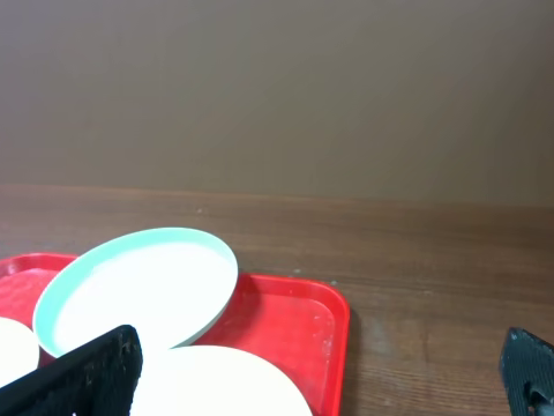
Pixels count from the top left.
If you were moving the back plate seen at (x=140, y=288) instead, would you move it left or right, as the camera sees it, to put it dead centre? Answer: Right
For a grab at the centre of this view, which way should the robot correct to get the back plate seen at (x=140, y=288), left or right? Answer: Left
